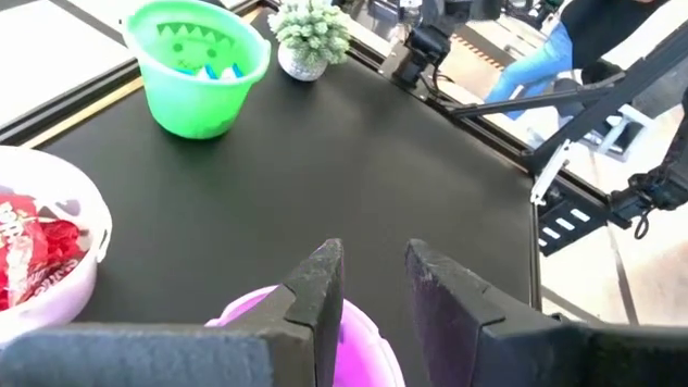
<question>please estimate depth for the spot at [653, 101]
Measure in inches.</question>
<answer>about 81.8 inches</answer>
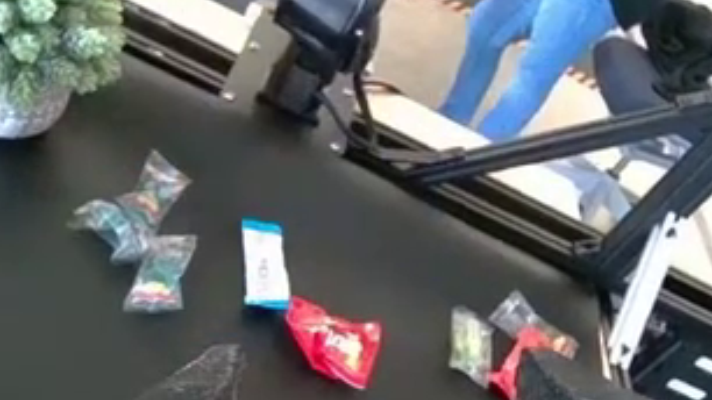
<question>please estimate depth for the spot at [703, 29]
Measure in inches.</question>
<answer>about 101.4 inches</answer>
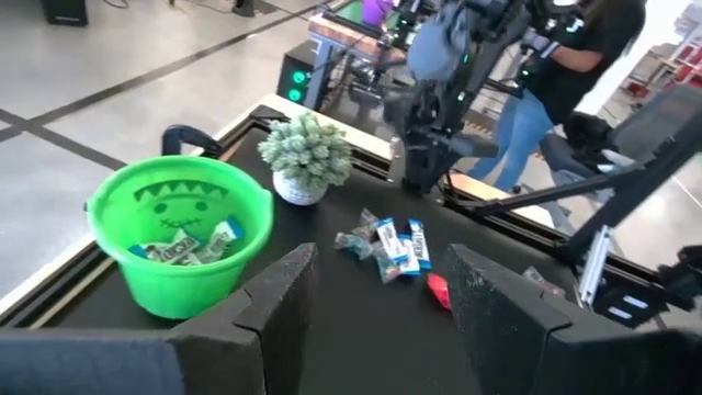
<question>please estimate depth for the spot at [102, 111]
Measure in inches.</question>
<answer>about 79.5 inches</answer>
